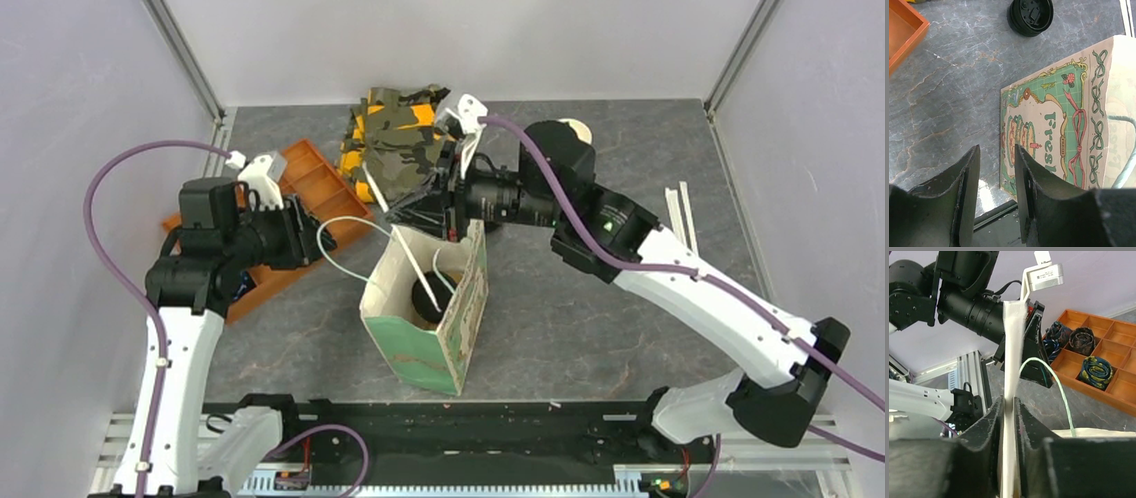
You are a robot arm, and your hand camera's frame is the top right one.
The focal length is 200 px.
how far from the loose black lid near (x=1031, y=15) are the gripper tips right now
37.0 cm

